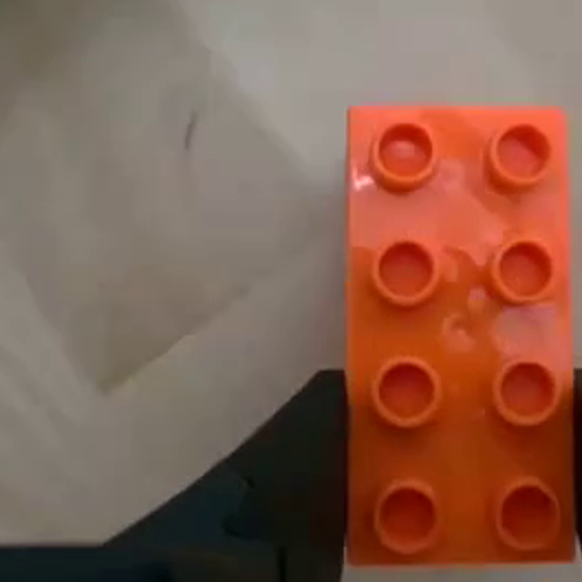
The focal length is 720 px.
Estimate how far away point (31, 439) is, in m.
0.119
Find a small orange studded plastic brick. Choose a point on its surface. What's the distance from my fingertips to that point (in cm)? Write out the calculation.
Where the fingertips would meet: pixel (453, 399), depth ≈ 10.9 cm
Small orange studded plastic brick: pixel (459, 364), depth ≈ 9.9 cm
Ahead = object depth - fingertip depth = 9.9 - 10.9 = -1.0 cm
Right of the fingertips ≈ 0.0 cm
Down from the fingertips ≈ -0.6 cm
Total distance = sqrt(ahead^2 + right^2 + down^2) = sqrt((-1.0)^2 + 0.0^2 + (-0.6)^2) = 1.2 cm
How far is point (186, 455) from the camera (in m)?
0.121
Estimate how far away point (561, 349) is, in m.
0.100
